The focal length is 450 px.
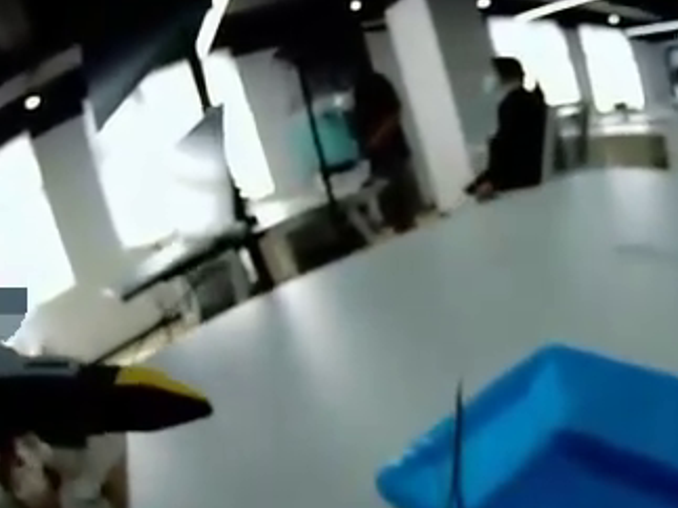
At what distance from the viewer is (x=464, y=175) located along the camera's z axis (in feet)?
12.096

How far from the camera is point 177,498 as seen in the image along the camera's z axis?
0.909 feet

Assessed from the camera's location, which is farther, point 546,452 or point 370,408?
point 370,408

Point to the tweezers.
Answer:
[456,477]

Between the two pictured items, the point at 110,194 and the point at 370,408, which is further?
the point at 110,194

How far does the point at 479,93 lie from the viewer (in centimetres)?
363.9

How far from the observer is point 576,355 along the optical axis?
0.193 metres

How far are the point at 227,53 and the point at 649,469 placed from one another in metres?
4.419

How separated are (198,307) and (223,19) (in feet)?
8.728

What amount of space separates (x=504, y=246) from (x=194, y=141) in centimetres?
66.1

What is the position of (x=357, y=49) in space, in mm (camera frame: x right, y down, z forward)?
(37, -919, 1854)

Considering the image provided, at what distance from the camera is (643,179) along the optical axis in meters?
0.813

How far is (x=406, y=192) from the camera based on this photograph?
2.534 meters

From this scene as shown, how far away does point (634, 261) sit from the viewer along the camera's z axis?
41.0 centimetres

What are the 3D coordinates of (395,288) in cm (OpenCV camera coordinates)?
(7.2, 4.4, 56.1)

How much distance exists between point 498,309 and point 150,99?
407.1 cm

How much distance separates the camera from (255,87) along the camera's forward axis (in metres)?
4.005

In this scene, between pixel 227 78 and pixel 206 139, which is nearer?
pixel 206 139
